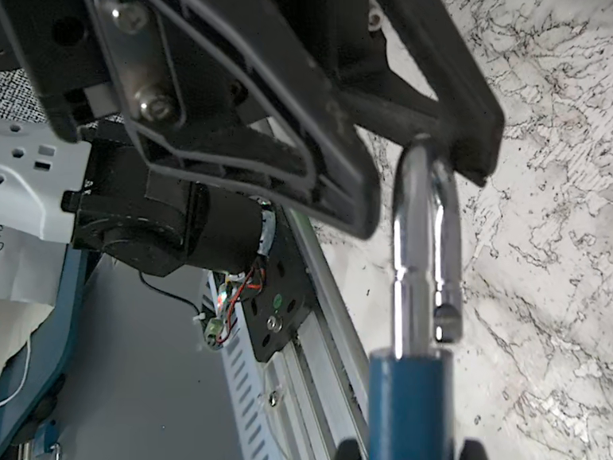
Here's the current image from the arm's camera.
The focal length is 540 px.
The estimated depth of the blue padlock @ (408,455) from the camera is 3 inches.
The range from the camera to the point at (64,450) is 29 inches.
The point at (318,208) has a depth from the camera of 4 inches.
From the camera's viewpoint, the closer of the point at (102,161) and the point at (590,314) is the point at (590,314).
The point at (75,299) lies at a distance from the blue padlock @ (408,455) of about 31 inches.
